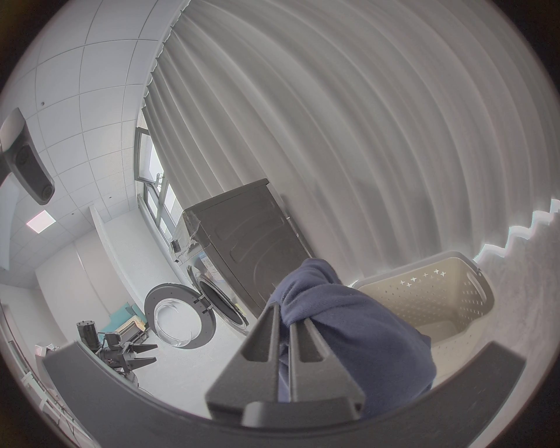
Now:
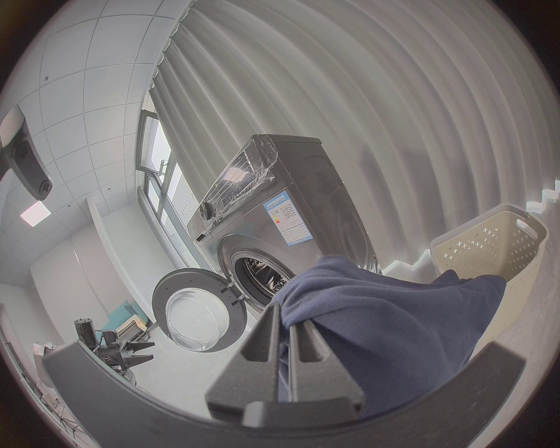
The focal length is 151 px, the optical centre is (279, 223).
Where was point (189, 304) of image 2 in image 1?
[171, 311]
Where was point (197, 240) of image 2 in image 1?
[175, 261]
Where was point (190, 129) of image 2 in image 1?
[176, 153]
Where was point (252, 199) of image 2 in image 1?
[192, 249]
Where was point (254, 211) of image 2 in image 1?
[195, 257]
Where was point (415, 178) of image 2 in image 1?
[370, 206]
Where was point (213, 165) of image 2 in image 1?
[195, 186]
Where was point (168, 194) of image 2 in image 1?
[165, 203]
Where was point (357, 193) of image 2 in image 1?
[312, 220]
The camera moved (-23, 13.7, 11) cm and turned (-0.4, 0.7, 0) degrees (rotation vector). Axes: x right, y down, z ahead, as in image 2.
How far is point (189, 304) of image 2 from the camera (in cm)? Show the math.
Match in image 1: (171, 311)
Lens distortion: too large to triangulate
Depth ≈ 54.8 cm
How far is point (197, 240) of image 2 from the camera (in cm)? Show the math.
Match in image 1: (175, 261)
Lens distortion: too large to triangulate
Depth ≈ 63.0 cm
